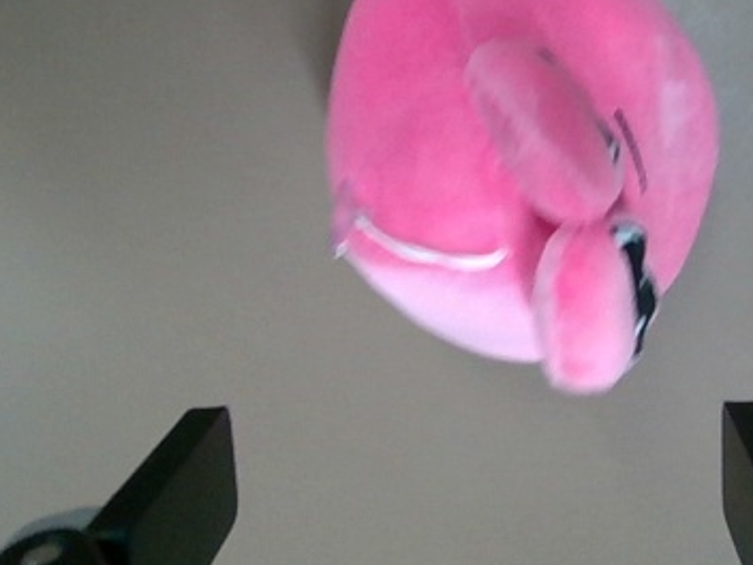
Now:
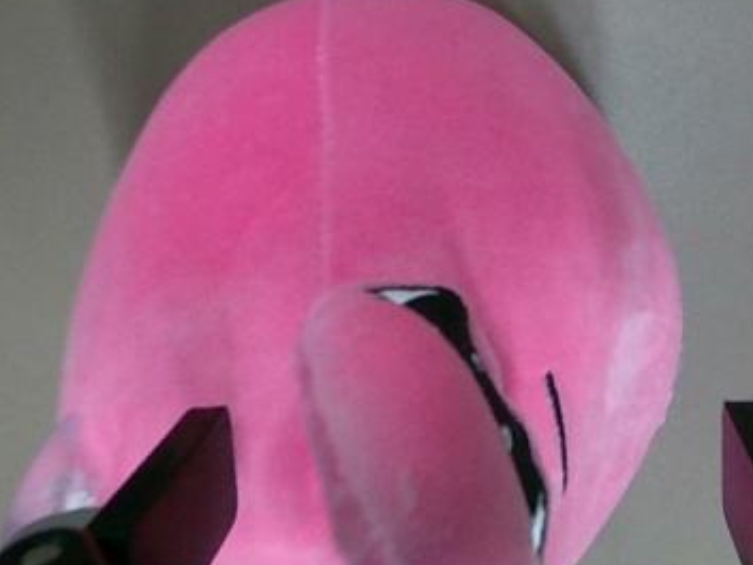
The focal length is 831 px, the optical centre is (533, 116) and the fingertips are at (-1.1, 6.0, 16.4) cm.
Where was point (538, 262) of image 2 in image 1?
[595, 42]
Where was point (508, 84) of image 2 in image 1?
out of view
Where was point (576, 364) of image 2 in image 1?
[634, 107]
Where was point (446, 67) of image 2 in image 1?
out of view
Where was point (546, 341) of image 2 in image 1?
[611, 90]
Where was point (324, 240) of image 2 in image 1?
[467, 43]
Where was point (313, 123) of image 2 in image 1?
out of view
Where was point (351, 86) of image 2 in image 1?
out of view
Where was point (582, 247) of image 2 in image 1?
[624, 34]
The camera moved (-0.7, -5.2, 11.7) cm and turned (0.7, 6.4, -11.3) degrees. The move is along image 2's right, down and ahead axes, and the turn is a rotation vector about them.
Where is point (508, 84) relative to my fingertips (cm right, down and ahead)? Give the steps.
Match in image 1: out of view, so can't triangulate
Depth ≈ 20.7 cm
Right of the camera = (x − centre x) × depth ÷ focal length = (508 − 533) × 20.7 ÷ 831 = -0.6 cm
Down from the camera = (y − centre y) × depth ÷ focal length = (84 − 116) × 20.7 ÷ 831 = -0.8 cm
From the fingertips = (right, down, depth) − fingertips = (-0.6, -0.8, 20.7) − (-1.1, 6.0, 16.4) = (0.5, -6.8, 4.3) cm
If I closed now, would that point be between the fingertips? no
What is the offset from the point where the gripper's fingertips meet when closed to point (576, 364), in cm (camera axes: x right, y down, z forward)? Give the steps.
Match in image 1: (634, 107)
Lens distortion: small
With the camera's turn undone = (634, 107) rotated by (-0.7, -6.4, 11.3) degrees = (540, 128)
Shift in y = 128 − 364 = -236 px
Pixels from centre = 128 − 116 = 12 px
Depth = (focal length × move down − pixels from centre × move ahead) ÷ shift = (831 × (-5.2) − 12 × 11.7) ÷ (-236) = (-4321.2 − 140.4) ÷ (-236) = -4461.6 ÷ (-236) = 18.9 cm
Right of the camera = (x − centre x) × depth ÷ focal length = (576 − 533) × 18.9 ÷ 831 = 1.0 cm
Down from the camera = (y − centre y) × depth ÷ focal length = (364 − 116) × 18.9 ÷ 831 = 5.6 cm
From the fingertips = (right, down, depth) − fingertips = (1.0, 5.6, 18.9) − (-1.1, 6.0, 16.4) = (2.1, -0.4, 2.5) cm
If I closed now, would that point be between the fingertips? no
